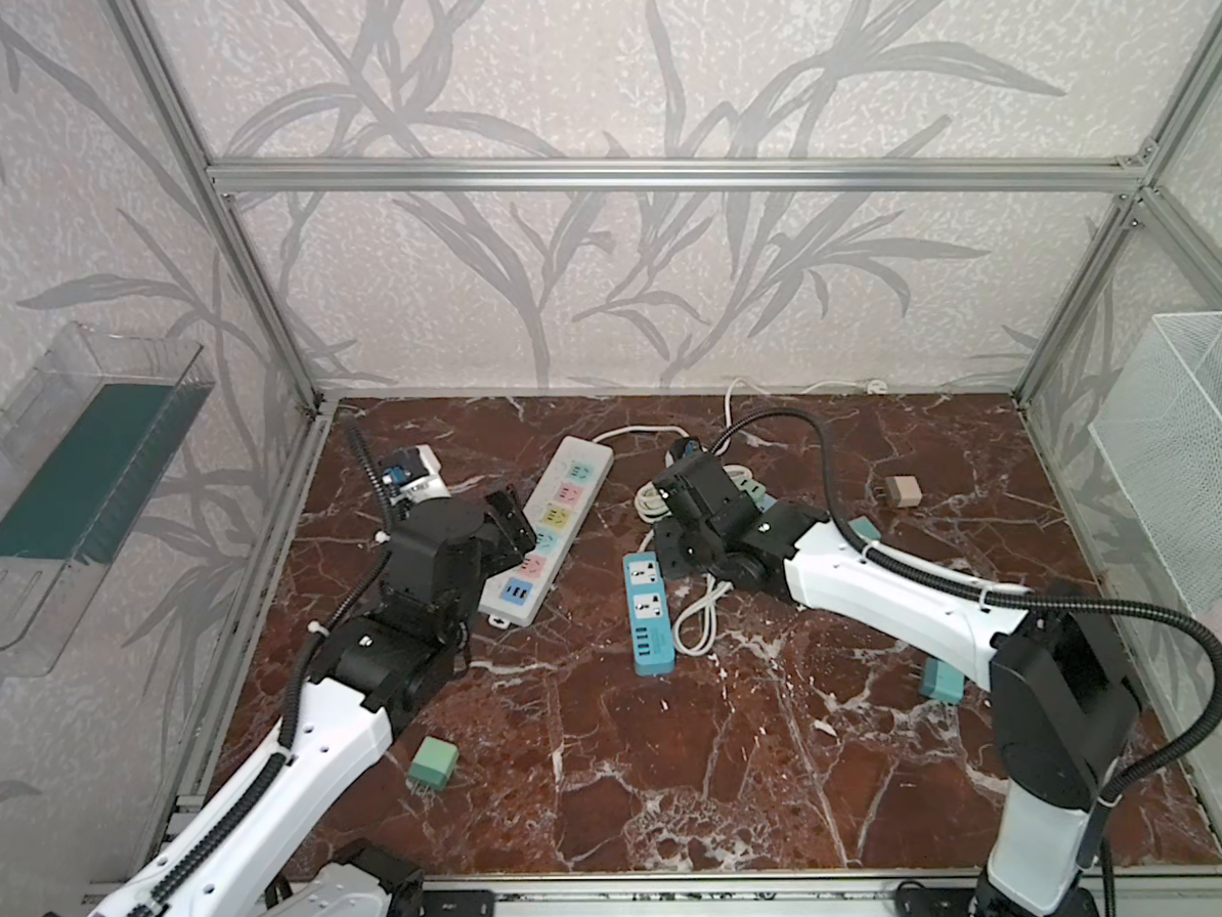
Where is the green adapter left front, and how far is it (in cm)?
(434, 763), 84.7 cm
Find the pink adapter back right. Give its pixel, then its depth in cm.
(905, 492), 109.7 cm
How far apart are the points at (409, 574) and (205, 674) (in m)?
0.618
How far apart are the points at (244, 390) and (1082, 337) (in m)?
1.267
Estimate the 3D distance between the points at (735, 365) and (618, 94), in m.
0.484
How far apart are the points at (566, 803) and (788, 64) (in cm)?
89.4
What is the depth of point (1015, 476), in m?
1.147
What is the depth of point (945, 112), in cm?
93.7
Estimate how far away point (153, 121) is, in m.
0.887
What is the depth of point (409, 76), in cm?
89.8
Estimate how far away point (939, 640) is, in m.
0.535
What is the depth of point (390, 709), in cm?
52.8
